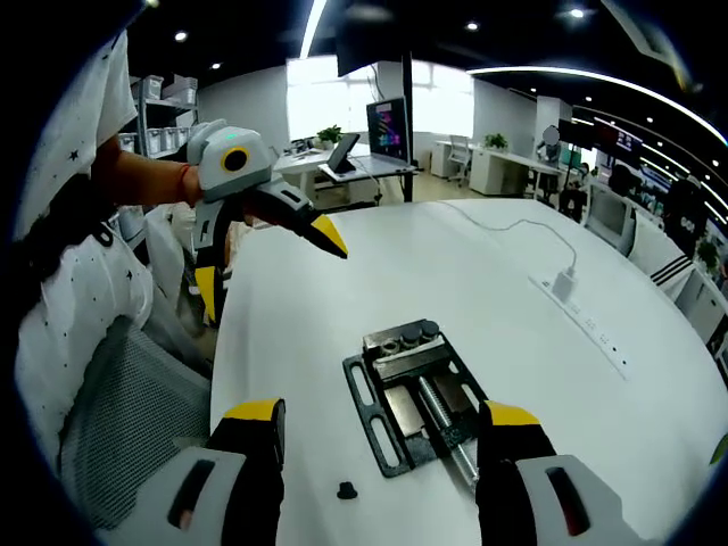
[request] quick q: the spot at column 183, row 339 under 0.14 meters from the cam? Answer yes or no.
[reply] no
[request] Which one is less deep in the scene, the open office at column 478, row 126 or the spot at column 528, row 187?
[reply] Pretty sure it's the spot at column 528, row 187.
[request] Report the depth value at the spot at column 509, row 257. Report lengths in metres.
[reply] The spot at column 509, row 257 sits about 0.464 meters away.
[request] how far is it the spot at column 183, row 339 to the open office at column 478, row 126
Report lengths in metres.
[reply] I'd say 5.223 meters.
[request] So how far away from us is the spot at column 440, row 158 in this picture (metres)?
[reply] Looks like 3.470 meters.
[request] Estimate the distance from the camera to the spot at column 327, row 374. Report lengths in metres.
[reply] 0.269 meters.
[request] Ranking the spot at column 518, row 222 and the spot at column 512, row 249 by distance from the camera, which comes out farther?
[reply] The spot at column 518, row 222 lies farther out.
[request] Let me check the distance from the spot at column 327, row 374 to the spot at column 528, row 187. Report lengths in metres.
[reply] Estimated: 4.096 meters.
